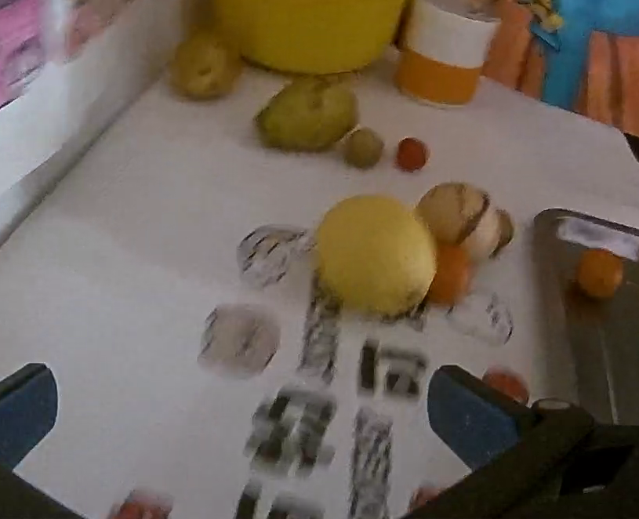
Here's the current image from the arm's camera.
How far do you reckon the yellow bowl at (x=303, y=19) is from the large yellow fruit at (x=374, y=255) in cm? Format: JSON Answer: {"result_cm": 26.2}
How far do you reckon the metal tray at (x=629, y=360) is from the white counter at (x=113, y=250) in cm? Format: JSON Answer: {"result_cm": 29.0}
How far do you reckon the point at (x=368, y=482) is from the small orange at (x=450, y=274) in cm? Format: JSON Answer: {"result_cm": 12.4}
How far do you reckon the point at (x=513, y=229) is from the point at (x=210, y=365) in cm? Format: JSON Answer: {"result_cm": 21.3}
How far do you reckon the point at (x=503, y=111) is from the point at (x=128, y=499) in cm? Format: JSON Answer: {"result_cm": 50.3}
